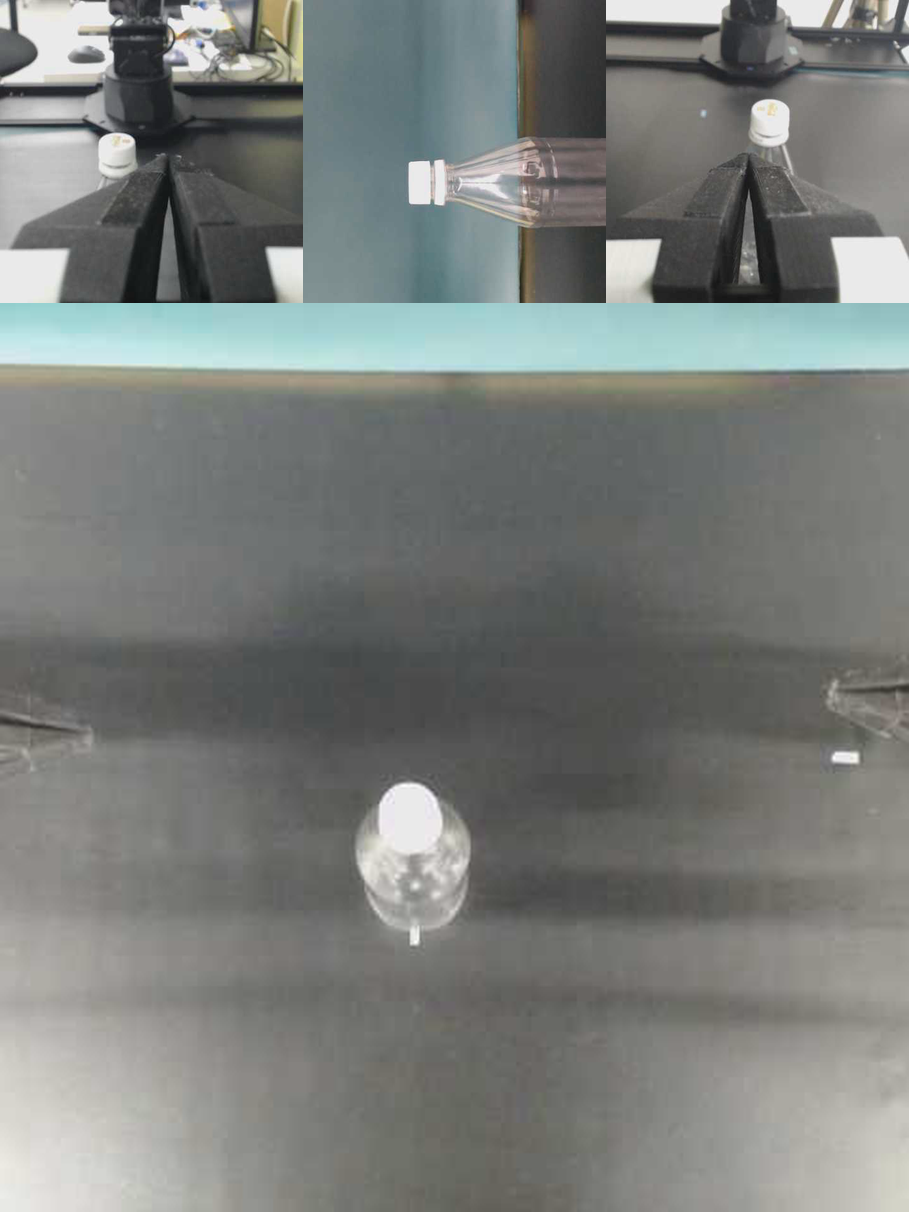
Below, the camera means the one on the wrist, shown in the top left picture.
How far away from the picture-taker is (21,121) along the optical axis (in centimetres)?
87.1

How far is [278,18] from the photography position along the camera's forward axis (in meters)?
2.82

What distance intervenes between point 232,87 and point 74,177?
1.481 feet

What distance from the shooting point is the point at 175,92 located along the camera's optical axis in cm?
94.6

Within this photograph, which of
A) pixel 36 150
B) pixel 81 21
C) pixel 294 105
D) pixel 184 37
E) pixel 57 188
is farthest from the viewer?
pixel 81 21

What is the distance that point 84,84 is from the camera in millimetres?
1001

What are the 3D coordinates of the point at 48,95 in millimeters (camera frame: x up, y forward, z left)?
(121, 992, 223)

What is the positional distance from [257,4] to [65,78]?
1.676 feet

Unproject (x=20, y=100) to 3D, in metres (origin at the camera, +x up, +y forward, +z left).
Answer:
(0.108, 0.967, 0.276)

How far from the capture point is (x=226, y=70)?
1150 millimetres

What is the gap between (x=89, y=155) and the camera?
768 millimetres

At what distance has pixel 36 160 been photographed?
75.5 cm

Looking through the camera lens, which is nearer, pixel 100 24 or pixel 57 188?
pixel 57 188

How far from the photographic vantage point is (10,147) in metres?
0.80

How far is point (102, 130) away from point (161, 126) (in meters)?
0.10

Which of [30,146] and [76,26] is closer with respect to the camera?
[30,146]

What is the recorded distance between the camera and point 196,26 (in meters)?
1.47

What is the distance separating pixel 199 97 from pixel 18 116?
0.37 metres

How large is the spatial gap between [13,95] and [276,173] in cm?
58.6

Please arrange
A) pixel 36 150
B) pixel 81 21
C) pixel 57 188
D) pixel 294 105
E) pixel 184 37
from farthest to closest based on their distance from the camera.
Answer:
pixel 81 21
pixel 184 37
pixel 294 105
pixel 36 150
pixel 57 188

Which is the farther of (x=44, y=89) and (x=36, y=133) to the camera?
(x=44, y=89)

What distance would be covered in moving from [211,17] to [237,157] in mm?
986

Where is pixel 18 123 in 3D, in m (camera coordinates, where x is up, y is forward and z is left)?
(0.053, 0.862, 0.248)
